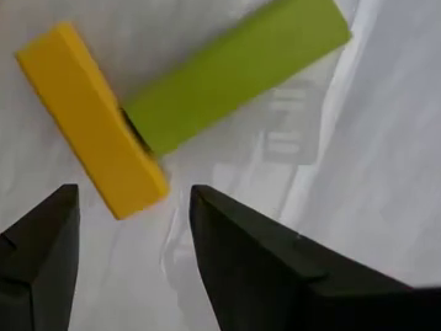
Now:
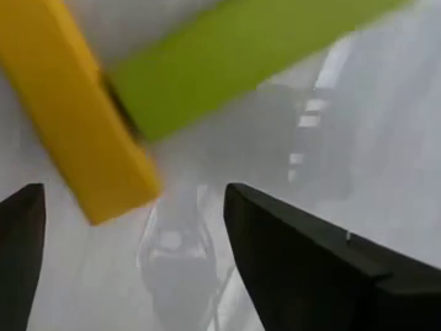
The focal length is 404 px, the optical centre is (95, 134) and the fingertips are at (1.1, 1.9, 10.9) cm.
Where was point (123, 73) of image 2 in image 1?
[135, 105]
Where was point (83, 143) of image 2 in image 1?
[107, 157]
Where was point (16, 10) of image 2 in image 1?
[54, 63]
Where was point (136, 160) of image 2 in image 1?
[148, 169]
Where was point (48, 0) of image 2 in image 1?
[77, 58]
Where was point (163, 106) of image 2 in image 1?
[166, 128]
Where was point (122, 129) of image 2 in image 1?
[136, 145]
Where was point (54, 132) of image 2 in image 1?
[85, 148]
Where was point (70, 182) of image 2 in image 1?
[98, 186]
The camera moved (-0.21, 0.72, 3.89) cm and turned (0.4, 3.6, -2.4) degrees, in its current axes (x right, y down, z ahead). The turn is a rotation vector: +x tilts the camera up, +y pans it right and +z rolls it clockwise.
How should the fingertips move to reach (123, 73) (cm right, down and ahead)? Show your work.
Same point in image 1: (135, 105)
Lens distortion: small
Without the rotation = (135, 105) rotated by (-0.4, -3.6, 2.4) degrees = (111, 109)
Disparity in y = 109 − 73 = 36 px
Pixels from centre = 109 − 134 = -25 px
Depth = (focal length × move down − pixels from centre × move ahead) ÷ disparity = (404 × 0.72 − (-25) × 3.89) ÷ 36 = (290.88 − (-97.25)) ÷ 36 = 388.13 ÷ 36 = 10.8 cm
Right of the camera = (x − centre x) × depth ÷ focal length = (123 − 95) × 10.8 ÷ 404 = 0.7 cm
Down from the camera = (y − centre y) × depth ÷ focal length = (73 − 134) × 10.8 ÷ 404 = -1.6 cm
Offset = (right, down, depth) − fingertips = (0.7, -1.6, 10.8) − (1.1, 1.9, 10.9) = (-0.4, -3.5, -0.1) cm
Between the fingers? no
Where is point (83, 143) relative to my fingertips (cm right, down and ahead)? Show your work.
Same point in image 1: (107, 157)
Lens distortion: small
Without the rotation = (107, 157) rotated by (-0.4, -3.6, 2.4) degrees = (81, 160)
Disparity in y = 160 − 143 = 17 px
Pixels from centre = 160 − 134 = 26 px
Depth = (focal length × move down − pixels from centre × move ahead) ÷ disparity = (404 × 0.72 − 26 × 3.89) ÷ 17 = (290.88 − 101.14) ÷ 17 = 189.74 ÷ 17 = 11.2 cm
Right of the camera = (x − centre x) × depth ÷ focal length = (83 − 95) × 11.2 ÷ 404 = -0.3 cm
Down from the camera = (y − centre y) × depth ÷ focal length = (143 − 134) × 11.2 ÷ 404 = 0.2 cm
Offset = (right, down, depth) − fingertips = (-0.3, 0.2, 11.2) − (1.1, 1.9, 10.9) = (-1.4, -1.7, 0.3) cm
Between the fingers? maybe
